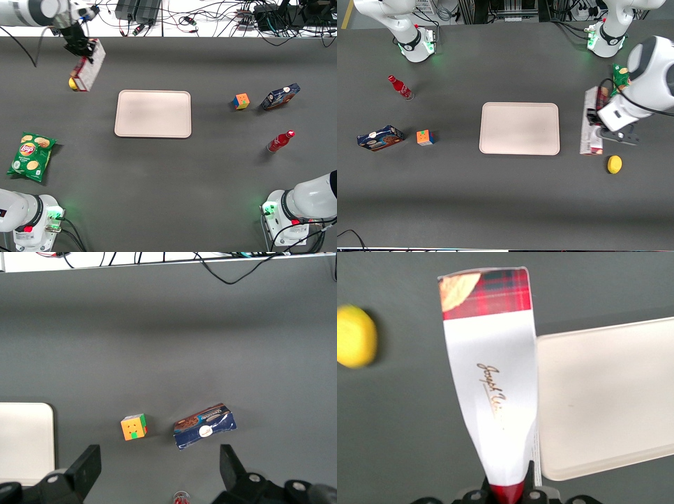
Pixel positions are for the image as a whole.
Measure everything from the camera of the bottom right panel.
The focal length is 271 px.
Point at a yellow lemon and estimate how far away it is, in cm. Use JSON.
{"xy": [351, 336], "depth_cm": 35.2}
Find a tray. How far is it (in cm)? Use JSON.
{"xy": [638, 388], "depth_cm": 49.5}
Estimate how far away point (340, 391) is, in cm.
40.5
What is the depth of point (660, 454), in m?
0.534
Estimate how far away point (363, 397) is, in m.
0.412
